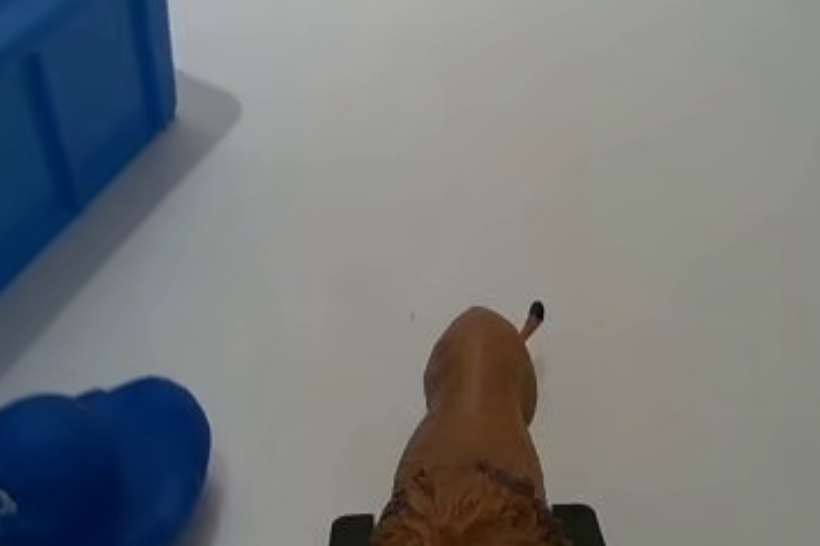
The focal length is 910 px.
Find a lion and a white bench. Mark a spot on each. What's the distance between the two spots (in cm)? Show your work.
Lion: at (480, 448), depth ≈ 16.4 cm
White bench: at (809, 220), depth ≈ 30.7 cm
Difference in the image plane ≈ 13.1 cm
Depth difference = 30.7 - 16.4 = 14.3 cm
Straight-line distance = sqrt(difference in the image plane^2 + depth difference^2) = sqrt(13.1^2 + 14.3^2) = 19.4 cm
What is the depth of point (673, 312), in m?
0.272
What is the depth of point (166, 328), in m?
0.250
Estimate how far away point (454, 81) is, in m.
0.345
